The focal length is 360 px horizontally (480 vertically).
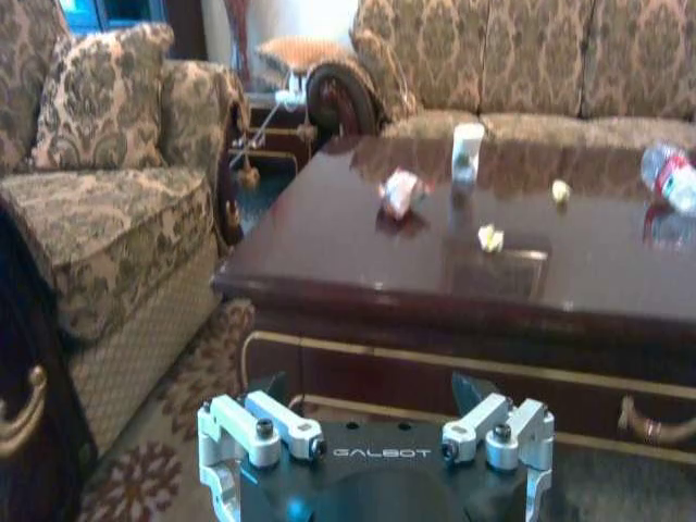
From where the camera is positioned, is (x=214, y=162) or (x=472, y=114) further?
(x=472, y=114)

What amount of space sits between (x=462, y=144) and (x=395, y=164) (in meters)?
0.18

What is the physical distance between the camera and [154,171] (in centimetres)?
105.2

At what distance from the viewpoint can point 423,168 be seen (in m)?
0.88

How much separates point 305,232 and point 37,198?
76.8 centimetres

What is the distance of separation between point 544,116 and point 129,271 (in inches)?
74.39

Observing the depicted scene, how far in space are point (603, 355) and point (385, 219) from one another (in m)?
0.36

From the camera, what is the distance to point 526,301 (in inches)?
17.73

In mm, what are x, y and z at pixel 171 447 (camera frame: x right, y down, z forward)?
(-485, 368, 923)

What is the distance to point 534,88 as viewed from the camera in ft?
6.22

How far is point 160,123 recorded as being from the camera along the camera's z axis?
1.15 meters

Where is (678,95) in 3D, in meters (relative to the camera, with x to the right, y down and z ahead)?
(1.628, -0.629, 1.769)

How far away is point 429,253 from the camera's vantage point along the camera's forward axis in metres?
0.55

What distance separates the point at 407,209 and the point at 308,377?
284mm

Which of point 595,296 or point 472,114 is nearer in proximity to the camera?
point 595,296

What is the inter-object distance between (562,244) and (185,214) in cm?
92.5

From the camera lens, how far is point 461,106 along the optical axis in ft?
6.45

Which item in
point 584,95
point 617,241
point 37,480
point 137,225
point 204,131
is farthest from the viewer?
point 584,95

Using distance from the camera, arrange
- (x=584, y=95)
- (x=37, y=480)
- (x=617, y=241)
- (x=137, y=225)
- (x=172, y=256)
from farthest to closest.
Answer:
1. (x=584, y=95)
2. (x=172, y=256)
3. (x=137, y=225)
4. (x=37, y=480)
5. (x=617, y=241)

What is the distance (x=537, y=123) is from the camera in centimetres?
160.1

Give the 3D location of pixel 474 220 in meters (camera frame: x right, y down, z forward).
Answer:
(0.217, -0.057, 0.633)

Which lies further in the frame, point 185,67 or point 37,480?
point 185,67

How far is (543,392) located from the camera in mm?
495
